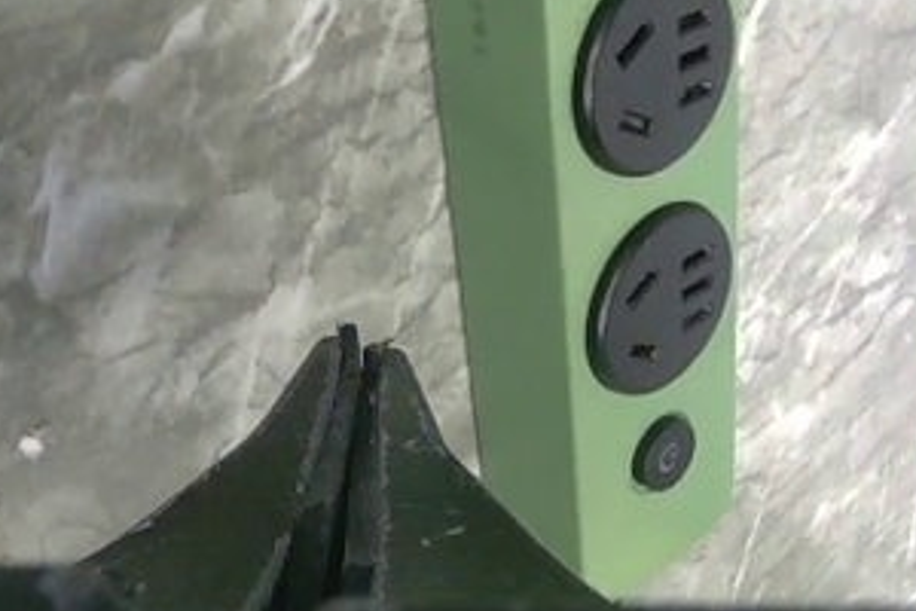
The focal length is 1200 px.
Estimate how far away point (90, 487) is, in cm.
18.8
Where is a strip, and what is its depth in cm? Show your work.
Position in the image: (505, 68)
Edges: (432, 46), (741, 11)
Span in the image = sqrt((741 - 432)**2 + (46 - 11)**2) = 311 px
Real span ~ 5.2 cm
Depth = focal length * real span / span in the image = 1200 * 5.2 / 311 = 20.1 cm
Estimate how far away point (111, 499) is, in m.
0.191
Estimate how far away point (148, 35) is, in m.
0.169
